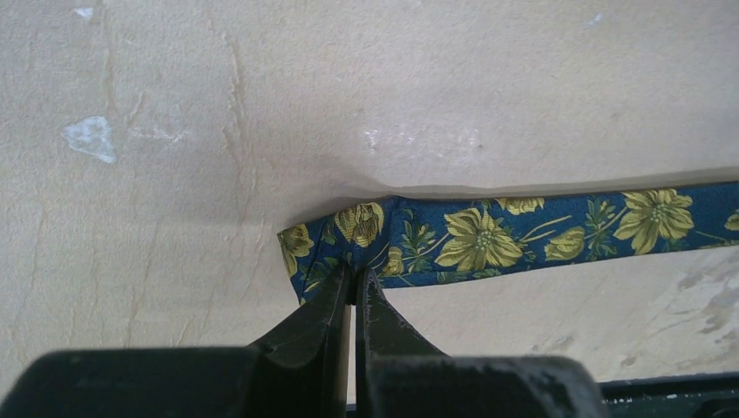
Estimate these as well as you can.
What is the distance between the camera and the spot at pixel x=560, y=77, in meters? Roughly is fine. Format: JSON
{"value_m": 0.15}
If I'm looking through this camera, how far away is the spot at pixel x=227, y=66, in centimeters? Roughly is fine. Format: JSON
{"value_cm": 13}
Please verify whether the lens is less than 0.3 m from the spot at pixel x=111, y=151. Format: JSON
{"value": true}
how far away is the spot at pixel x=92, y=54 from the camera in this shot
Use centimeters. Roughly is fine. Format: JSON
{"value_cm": 12}
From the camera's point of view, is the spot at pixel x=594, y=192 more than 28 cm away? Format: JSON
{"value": false}
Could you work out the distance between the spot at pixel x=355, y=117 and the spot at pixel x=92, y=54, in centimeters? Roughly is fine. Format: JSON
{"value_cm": 9}
